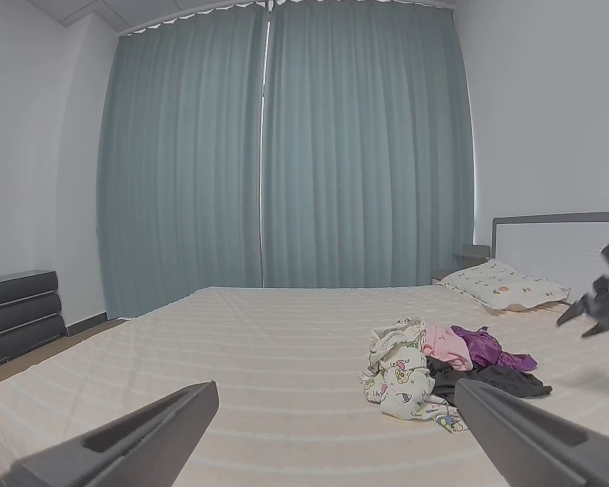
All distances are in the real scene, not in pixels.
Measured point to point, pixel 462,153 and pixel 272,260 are 1.75m apart.
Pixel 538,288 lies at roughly 0.91m from the camera.
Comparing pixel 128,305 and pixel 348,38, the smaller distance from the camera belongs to pixel 348,38.
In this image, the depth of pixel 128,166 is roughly 2.09m.
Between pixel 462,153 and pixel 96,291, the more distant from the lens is pixel 96,291.
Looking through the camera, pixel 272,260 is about 2.00m away.
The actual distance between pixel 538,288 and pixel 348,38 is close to 2.30m.
